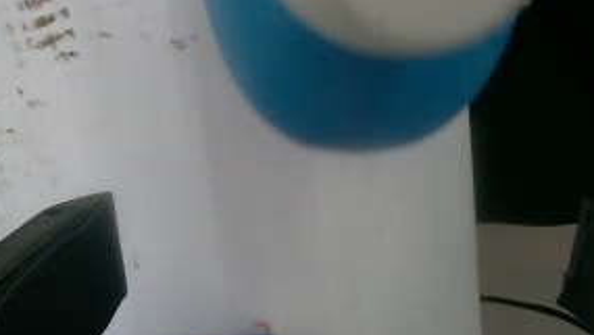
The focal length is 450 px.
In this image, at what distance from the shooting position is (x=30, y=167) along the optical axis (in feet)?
0.94

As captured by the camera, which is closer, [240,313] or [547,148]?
[240,313]

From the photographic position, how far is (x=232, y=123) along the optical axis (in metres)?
0.28

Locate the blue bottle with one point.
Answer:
[357,48]

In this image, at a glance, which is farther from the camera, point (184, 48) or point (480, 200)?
point (480, 200)

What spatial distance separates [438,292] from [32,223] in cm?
26.6

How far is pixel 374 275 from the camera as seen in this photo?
292mm

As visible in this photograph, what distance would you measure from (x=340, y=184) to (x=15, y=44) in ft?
0.69

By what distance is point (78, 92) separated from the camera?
275 mm

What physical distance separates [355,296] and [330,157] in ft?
0.31

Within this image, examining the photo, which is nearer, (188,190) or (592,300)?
(592,300)

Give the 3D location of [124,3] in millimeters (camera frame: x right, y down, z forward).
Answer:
(-99, -94, 265)

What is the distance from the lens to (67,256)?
74 mm

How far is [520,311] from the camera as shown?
97.1cm

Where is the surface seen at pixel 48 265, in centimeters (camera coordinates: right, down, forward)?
(-3.8, 1.5, 6.9)

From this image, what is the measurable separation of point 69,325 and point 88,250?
13mm

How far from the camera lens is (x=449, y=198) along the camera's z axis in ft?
0.92

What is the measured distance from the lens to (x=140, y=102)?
0.904 ft
